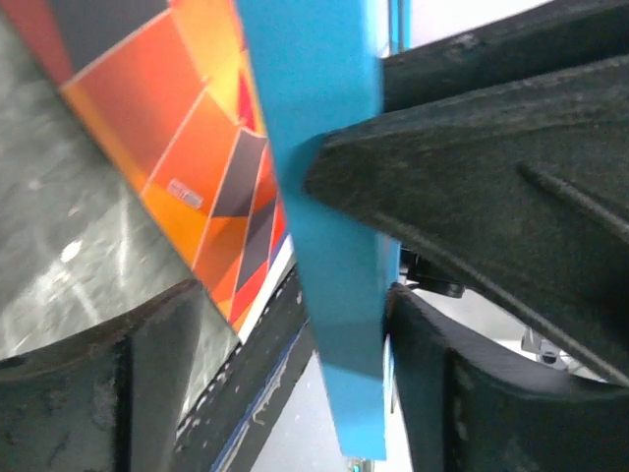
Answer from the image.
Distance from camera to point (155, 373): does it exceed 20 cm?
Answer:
No
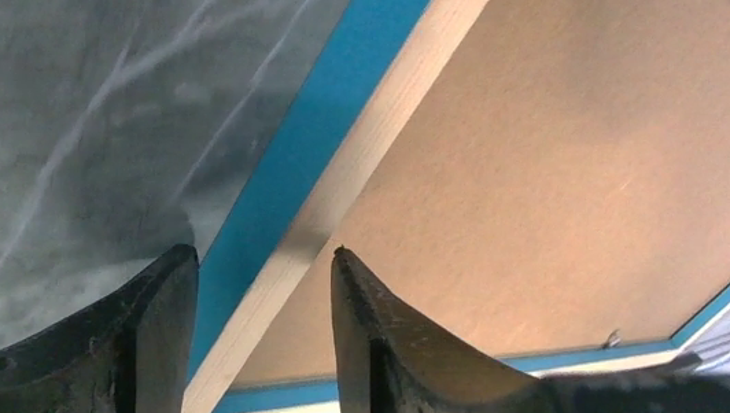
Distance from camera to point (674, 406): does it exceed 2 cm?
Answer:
Yes
